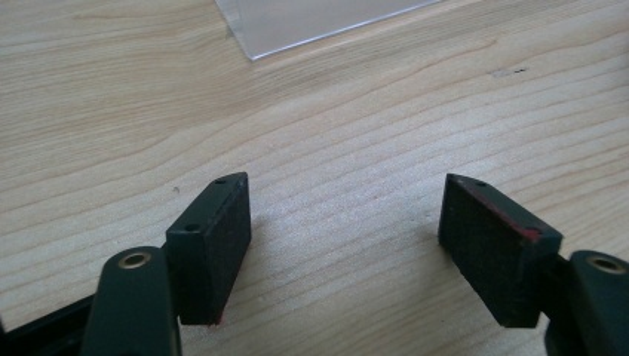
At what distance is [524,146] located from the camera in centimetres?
16.5

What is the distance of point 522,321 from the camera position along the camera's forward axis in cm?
7.7

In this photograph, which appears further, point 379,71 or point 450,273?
point 379,71

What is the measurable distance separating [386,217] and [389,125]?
0.172 feet

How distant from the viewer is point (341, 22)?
0.200m

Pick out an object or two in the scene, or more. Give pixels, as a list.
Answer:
- clear sheet (319, 22)

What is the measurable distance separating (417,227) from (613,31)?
0.194 m

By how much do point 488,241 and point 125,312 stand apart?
0.275ft

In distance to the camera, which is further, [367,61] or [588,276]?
[367,61]

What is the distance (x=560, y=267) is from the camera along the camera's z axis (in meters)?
0.072

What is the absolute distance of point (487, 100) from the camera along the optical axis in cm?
17.9

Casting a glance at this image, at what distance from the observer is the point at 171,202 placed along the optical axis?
5.85 inches

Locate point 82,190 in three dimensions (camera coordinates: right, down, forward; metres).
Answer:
(-0.110, 0.006, 0.151)

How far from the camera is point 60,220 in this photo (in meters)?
0.143

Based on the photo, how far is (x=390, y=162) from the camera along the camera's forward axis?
16.1cm

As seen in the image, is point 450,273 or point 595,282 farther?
point 450,273

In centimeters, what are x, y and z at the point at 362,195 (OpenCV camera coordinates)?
(2.3, 0.8, 15.3)
